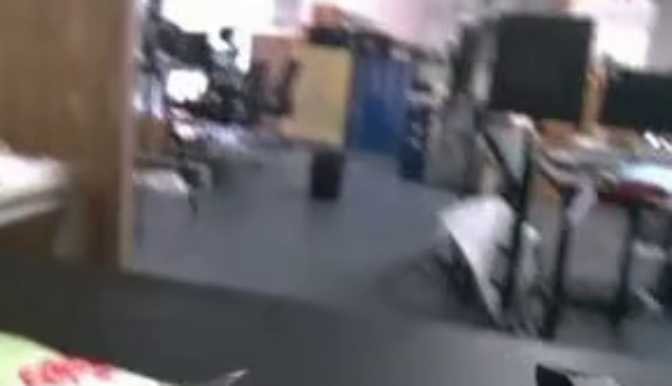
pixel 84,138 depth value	1.68 metres
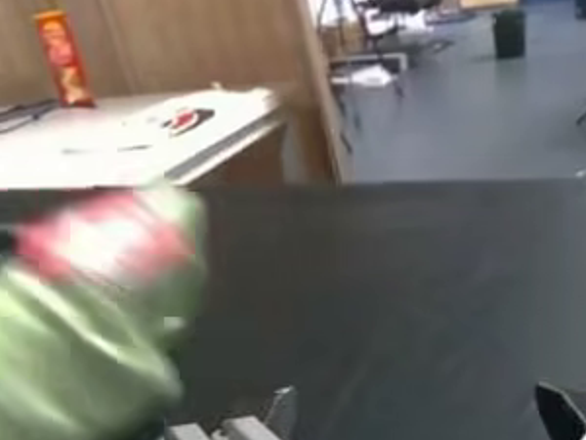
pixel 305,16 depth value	1.13 metres
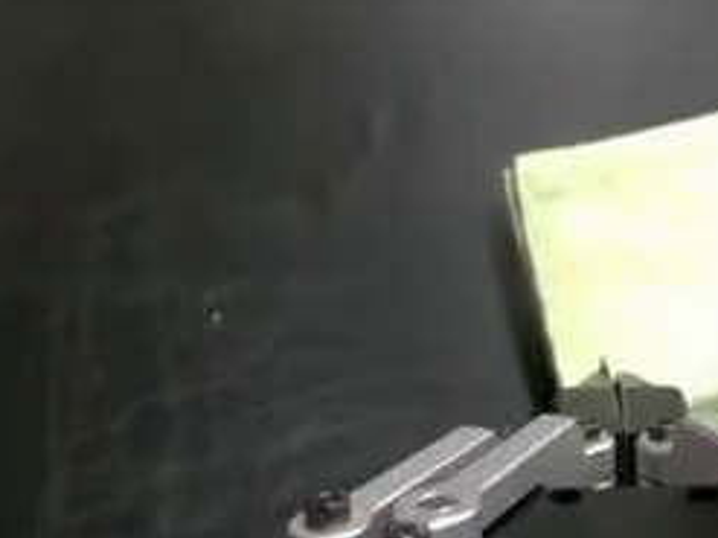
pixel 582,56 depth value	0.35 metres
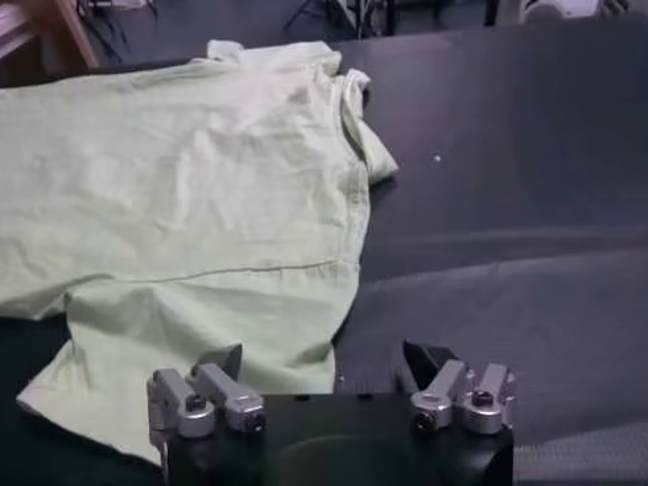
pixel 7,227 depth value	0.36 metres
